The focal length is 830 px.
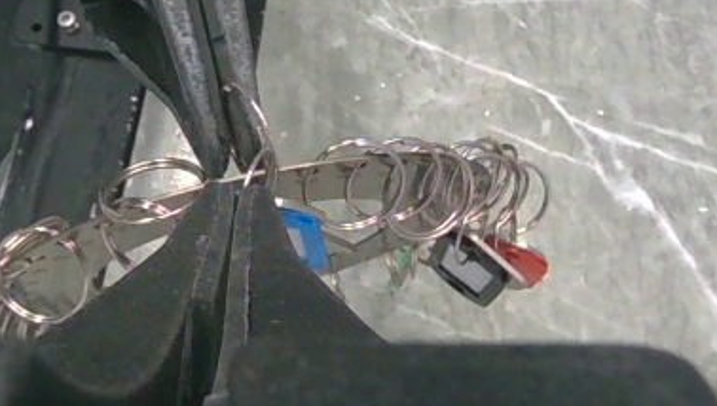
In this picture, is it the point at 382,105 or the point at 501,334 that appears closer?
the point at 501,334

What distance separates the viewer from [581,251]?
426mm

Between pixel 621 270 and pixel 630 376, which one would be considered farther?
pixel 621 270

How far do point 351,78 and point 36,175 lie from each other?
0.591ft

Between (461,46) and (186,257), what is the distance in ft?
1.206

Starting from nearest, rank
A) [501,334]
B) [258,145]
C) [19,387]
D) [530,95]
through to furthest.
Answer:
[19,387] → [258,145] → [501,334] → [530,95]

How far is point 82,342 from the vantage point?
0.076 meters

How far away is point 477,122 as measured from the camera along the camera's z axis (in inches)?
17.40

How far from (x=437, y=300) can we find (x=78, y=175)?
0.656 ft

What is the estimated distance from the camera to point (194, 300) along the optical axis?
0.299 ft

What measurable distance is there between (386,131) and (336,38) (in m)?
0.061

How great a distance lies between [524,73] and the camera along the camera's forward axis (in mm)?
448

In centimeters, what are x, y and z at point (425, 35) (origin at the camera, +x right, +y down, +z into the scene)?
(3.6, -9.3, 45.4)

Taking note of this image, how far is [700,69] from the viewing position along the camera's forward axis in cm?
44.7

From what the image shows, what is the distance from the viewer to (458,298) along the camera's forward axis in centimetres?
42.1

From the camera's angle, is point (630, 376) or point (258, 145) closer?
point (630, 376)

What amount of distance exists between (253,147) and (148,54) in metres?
0.046

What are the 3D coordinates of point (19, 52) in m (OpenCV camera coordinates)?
(-0.196, -0.086, 0.451)

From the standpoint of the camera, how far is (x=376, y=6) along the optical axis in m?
0.458

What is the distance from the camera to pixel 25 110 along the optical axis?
443 millimetres

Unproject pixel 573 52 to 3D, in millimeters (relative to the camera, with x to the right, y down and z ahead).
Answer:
(114, -82, 450)

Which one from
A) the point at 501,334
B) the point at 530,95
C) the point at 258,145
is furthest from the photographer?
the point at 530,95

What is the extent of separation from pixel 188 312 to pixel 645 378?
0.060 m
